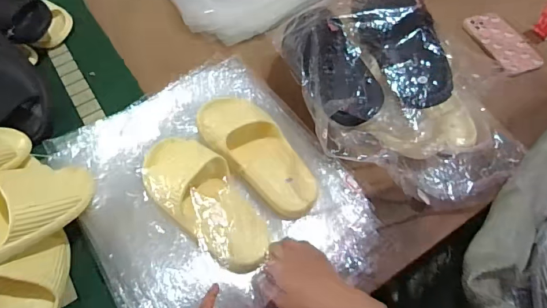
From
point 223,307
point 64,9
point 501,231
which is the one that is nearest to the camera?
point 223,307

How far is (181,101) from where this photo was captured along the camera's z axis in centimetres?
65.9

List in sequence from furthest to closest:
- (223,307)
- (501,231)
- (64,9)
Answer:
(64,9) > (501,231) > (223,307)

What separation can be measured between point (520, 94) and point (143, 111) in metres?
0.673

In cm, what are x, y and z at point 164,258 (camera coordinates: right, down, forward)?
(-14.8, 14.1, 52.0)

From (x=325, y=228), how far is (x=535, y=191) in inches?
13.13

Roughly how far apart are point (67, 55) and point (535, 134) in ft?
2.892

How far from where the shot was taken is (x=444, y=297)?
2.051 feet

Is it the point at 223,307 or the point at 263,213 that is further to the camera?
the point at 263,213

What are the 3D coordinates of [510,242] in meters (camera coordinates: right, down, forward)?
(0.340, 0.127, 0.552)

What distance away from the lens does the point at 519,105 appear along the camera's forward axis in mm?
700

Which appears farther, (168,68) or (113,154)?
(168,68)

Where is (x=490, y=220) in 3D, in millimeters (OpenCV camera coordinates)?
(323, 99, 574)

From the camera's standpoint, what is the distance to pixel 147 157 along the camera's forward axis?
583 millimetres

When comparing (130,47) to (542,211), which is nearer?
(542,211)

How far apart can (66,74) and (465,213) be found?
751 millimetres

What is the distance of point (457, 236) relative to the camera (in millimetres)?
668

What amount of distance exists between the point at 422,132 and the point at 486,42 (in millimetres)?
303

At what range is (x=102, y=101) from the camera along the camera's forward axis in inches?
27.64

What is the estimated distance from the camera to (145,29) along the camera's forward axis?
0.834m

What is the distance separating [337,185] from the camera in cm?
58.3

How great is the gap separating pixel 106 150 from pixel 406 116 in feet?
1.478

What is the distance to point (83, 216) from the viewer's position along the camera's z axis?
55.3 centimetres
